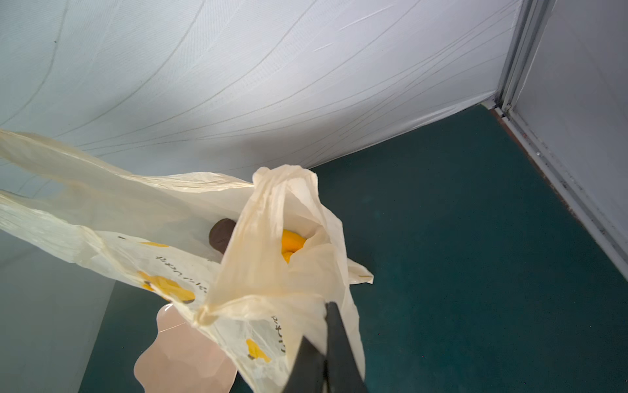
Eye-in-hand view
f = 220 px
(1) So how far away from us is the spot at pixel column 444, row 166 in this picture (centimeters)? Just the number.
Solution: 46.9
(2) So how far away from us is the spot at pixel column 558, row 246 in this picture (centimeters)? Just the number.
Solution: 34.1
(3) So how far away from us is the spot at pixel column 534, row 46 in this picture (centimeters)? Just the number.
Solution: 37.6
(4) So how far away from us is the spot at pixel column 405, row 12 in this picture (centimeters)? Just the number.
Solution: 34.6
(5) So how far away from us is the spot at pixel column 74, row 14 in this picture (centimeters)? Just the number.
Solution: 30.9
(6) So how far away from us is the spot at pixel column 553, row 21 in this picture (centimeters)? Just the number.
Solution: 33.9
